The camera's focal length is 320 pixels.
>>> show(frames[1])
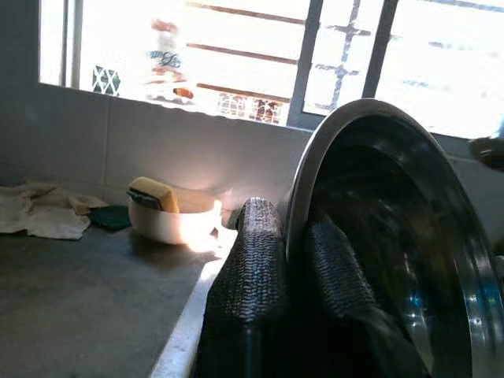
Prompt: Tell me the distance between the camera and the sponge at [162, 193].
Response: Roughly 43.5 centimetres from the viewpoint.

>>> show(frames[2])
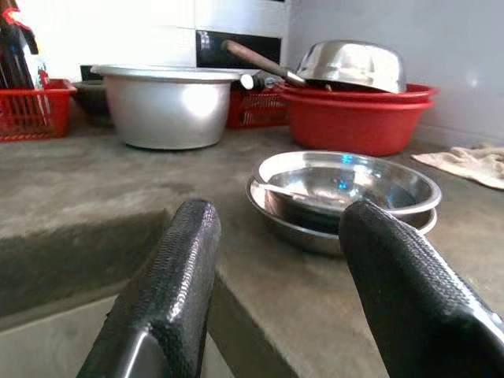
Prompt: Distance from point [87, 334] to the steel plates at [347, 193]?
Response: I'd say 30.6 centimetres.

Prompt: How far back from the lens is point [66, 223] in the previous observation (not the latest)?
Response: Roughly 46.8 centimetres from the viewpoint.

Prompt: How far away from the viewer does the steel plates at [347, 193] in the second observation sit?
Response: 32.5 centimetres from the camera.

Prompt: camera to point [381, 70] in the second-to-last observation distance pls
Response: Its depth is about 60.7 centimetres.

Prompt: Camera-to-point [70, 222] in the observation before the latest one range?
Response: It's roughly 47.3 centimetres from the lens.

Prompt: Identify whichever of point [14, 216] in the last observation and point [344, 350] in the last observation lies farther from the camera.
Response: Point [14, 216] in the last observation, it's more distant.

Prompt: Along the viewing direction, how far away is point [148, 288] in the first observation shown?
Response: 35.3 centimetres from the camera.

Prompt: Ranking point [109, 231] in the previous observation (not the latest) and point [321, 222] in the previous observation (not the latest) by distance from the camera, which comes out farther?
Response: It's point [109, 231] in the previous observation (not the latest).

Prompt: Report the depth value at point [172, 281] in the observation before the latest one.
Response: Its depth is about 37.5 centimetres.

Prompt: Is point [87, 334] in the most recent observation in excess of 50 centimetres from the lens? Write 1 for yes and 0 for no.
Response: 0

